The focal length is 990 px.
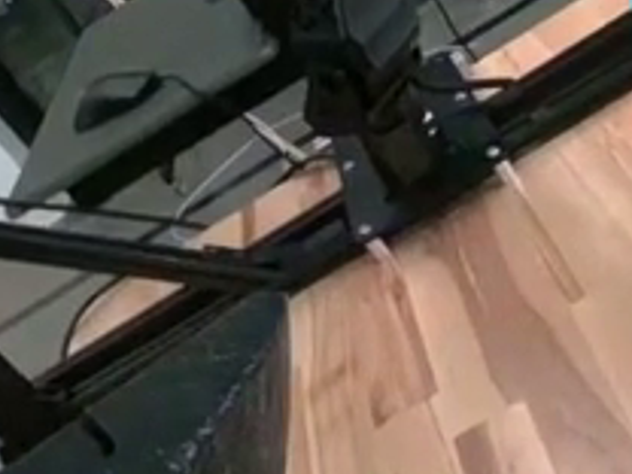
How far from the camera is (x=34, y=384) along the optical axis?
799mm

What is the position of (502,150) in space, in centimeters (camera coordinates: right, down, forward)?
(13.6, -6.3, 70.3)

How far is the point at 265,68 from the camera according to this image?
1.04 meters

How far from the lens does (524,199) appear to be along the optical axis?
66.5 cm

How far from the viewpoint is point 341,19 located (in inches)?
24.78

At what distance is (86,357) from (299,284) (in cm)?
20.2

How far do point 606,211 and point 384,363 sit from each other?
0.17 m

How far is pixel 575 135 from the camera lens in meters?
0.69

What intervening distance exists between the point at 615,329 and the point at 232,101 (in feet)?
2.00

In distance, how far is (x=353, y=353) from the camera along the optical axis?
64.7cm

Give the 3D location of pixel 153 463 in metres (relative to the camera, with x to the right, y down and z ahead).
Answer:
(-0.011, 0.015, 0.069)

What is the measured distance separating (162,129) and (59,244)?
0.35m

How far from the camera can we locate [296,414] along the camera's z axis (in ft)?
2.08

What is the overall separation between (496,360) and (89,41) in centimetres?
108.8

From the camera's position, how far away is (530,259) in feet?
2.01

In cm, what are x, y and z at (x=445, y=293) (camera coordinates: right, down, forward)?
(8.4, 3.5, 63.7)

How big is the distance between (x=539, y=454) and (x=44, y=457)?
454 millimetres

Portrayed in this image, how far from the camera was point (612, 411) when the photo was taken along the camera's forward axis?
48.7 cm
